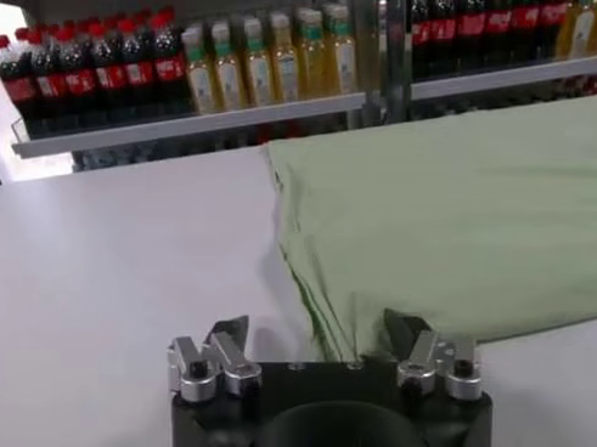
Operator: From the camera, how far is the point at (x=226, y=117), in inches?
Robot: 39.7in or so.
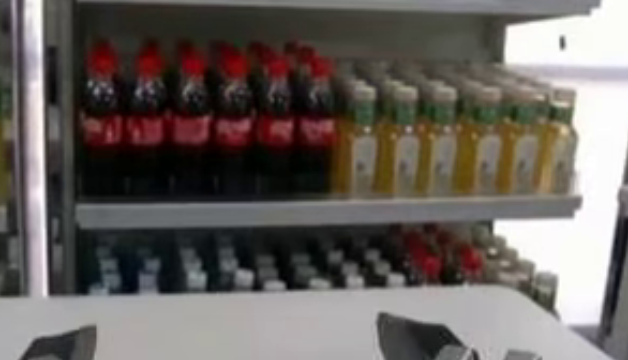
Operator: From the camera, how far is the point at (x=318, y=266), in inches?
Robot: 53.3in or so.
